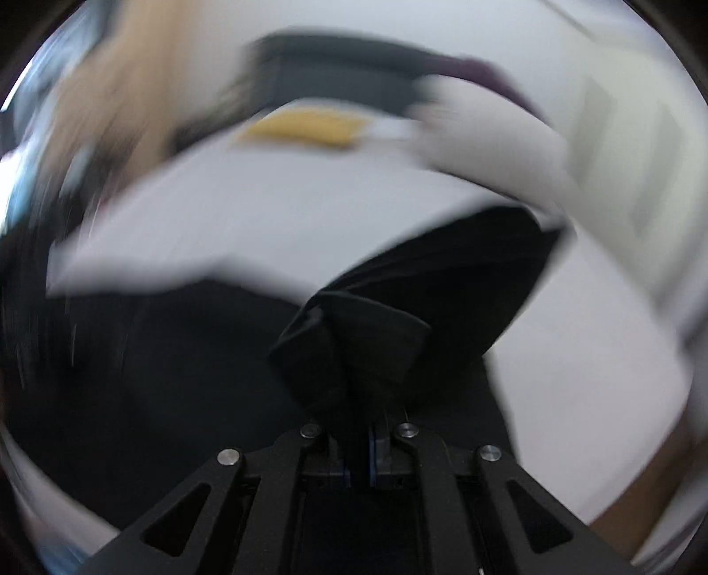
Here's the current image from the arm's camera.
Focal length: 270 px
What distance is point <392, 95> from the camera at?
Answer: 57.3 inches
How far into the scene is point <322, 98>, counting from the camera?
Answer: 56.4 inches
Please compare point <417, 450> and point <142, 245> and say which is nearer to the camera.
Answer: point <417, 450>
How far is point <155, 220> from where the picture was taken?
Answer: 15.6 inches
